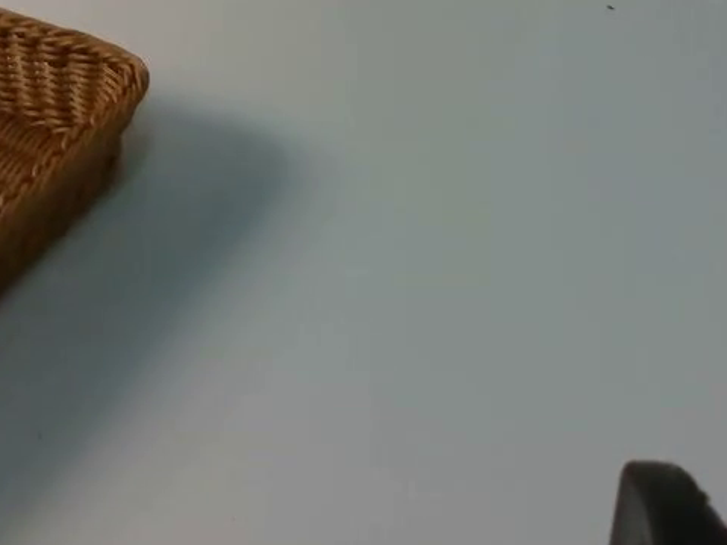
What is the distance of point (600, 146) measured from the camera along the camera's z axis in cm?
56.7

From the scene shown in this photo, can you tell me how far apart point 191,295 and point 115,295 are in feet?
0.135

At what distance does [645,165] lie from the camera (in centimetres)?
55.5

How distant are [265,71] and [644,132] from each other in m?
0.250

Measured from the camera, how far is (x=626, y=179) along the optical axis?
21.56 inches

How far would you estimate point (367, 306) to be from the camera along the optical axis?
0.491m

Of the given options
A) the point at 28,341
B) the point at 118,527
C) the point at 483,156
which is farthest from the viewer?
the point at 483,156

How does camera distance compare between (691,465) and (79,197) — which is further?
(79,197)

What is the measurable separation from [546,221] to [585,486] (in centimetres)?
16.6

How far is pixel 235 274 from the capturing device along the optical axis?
0.508 metres

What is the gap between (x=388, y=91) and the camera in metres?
0.608

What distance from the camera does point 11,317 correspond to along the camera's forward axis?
49.5 centimetres

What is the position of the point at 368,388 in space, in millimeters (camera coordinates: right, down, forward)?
(3, 58, 457)

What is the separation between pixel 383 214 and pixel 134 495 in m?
0.211

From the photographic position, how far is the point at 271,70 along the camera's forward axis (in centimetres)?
62.7

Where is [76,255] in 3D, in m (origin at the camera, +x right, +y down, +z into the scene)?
(-0.161, -0.010, 0.522)

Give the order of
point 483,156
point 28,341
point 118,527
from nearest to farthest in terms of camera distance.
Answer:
point 118,527 → point 28,341 → point 483,156

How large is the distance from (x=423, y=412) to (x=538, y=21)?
1.093 ft

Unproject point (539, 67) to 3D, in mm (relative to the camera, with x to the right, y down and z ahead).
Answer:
(118, -138, 620)

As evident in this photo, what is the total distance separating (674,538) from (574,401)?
1.183 ft

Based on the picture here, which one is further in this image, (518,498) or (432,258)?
(432,258)

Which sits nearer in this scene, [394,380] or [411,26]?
[394,380]

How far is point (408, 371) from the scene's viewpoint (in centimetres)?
46.3
